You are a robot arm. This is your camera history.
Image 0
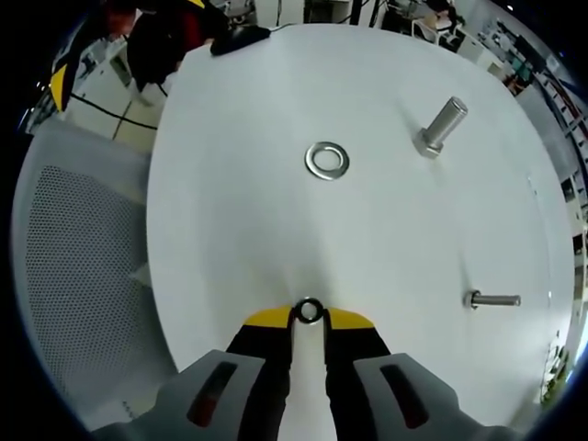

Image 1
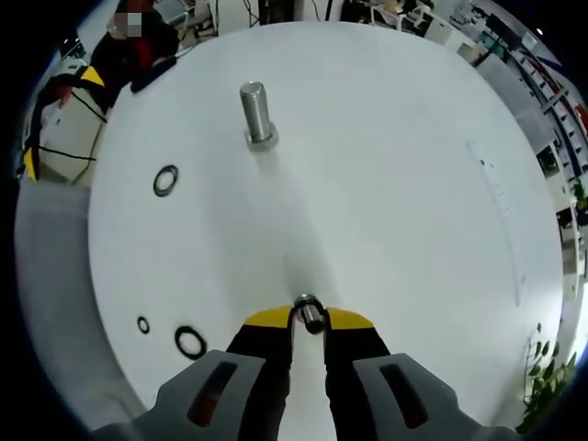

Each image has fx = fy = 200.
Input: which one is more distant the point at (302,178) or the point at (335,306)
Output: The point at (302,178)
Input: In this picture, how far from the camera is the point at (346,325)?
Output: 8.4 centimetres
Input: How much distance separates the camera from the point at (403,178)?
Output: 17.7 centimetres
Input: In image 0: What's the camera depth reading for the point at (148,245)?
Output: 13.2 centimetres
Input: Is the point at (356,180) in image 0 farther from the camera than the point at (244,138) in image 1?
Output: No
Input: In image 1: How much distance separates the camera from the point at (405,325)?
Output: 14.4 centimetres
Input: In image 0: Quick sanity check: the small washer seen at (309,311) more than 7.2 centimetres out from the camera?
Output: Yes
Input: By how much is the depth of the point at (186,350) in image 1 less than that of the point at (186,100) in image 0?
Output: 4.7 centimetres
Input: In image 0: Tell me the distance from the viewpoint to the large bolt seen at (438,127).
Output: 12.3 centimetres
